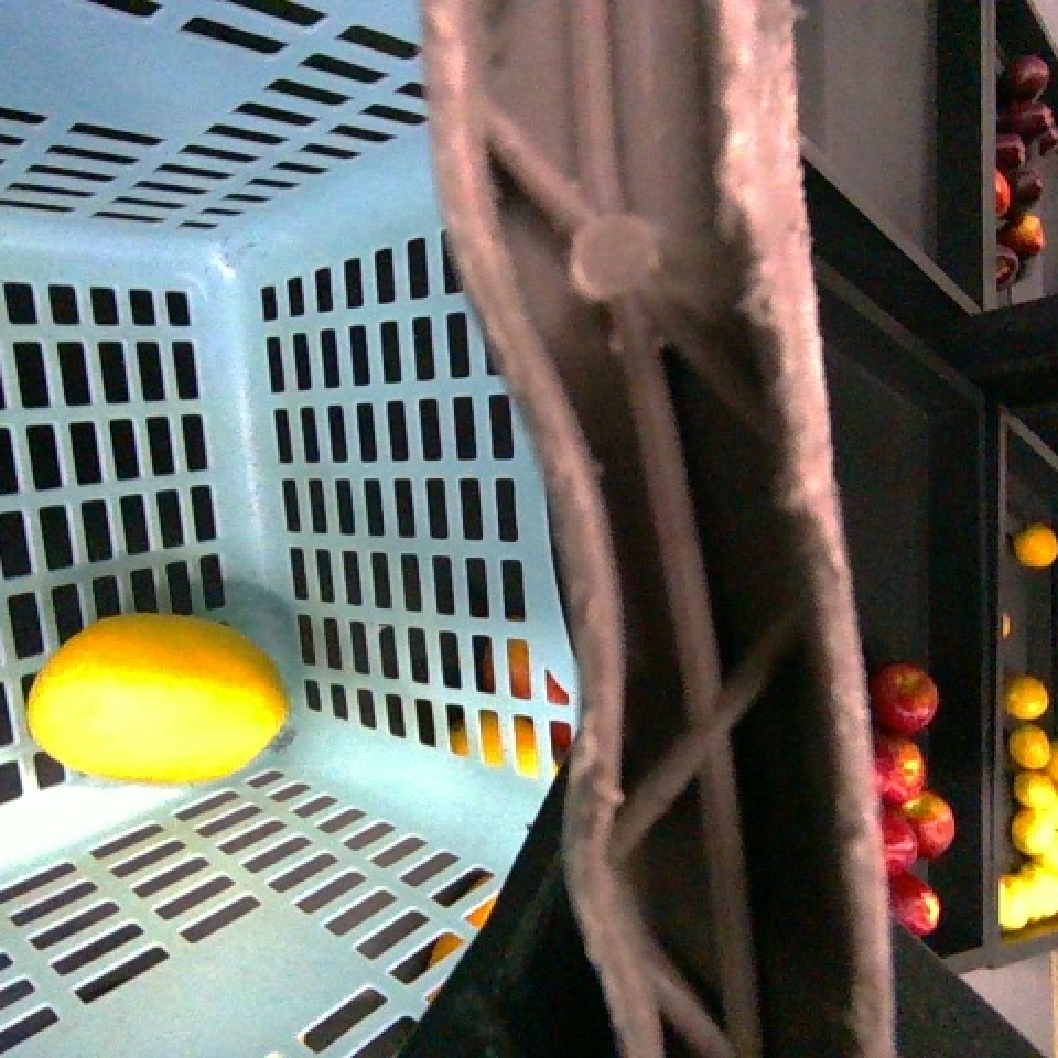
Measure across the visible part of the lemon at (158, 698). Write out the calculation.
Physical span ≈ 5.4 cm
Endpoints: (158, 613), (158, 785)
Span in pixels = 785 - 613 = 172 px
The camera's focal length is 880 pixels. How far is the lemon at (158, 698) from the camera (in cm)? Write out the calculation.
Distance from the camera = focal length × physical span / span in pixels = 880 × 5.4 / 172 = 27.6 cm
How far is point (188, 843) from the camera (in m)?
0.294
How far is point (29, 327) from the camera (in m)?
0.277
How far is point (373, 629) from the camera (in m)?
0.315
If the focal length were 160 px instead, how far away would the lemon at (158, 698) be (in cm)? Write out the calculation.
Distance from the camera = focal length × physical span / span in pixels = 160 × 5.4 / 172 = 5.0 cm
